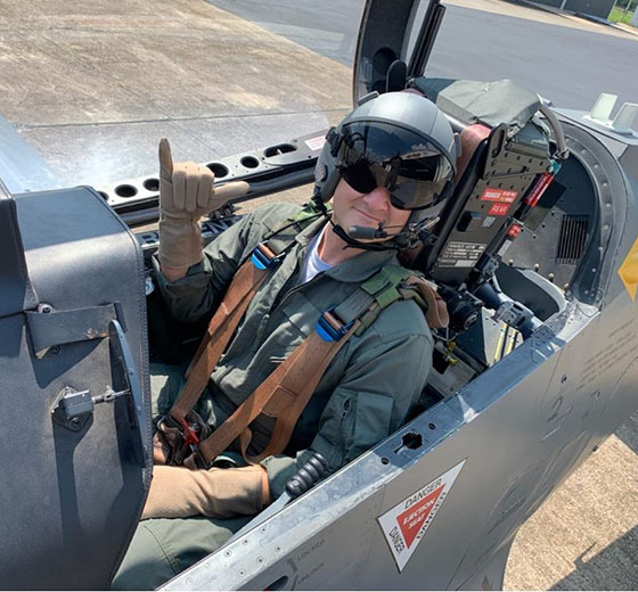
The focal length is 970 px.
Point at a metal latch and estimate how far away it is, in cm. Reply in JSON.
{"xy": [86, 401], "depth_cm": 128.3}
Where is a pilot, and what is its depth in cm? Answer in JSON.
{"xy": [284, 313], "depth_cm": 175.1}
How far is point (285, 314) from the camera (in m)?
1.747
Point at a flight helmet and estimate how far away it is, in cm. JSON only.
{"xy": [391, 156], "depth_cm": 161.3}
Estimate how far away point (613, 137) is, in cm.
200.0
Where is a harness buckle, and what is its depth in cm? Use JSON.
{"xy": [181, 436], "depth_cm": 174.8}
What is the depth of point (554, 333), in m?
1.786
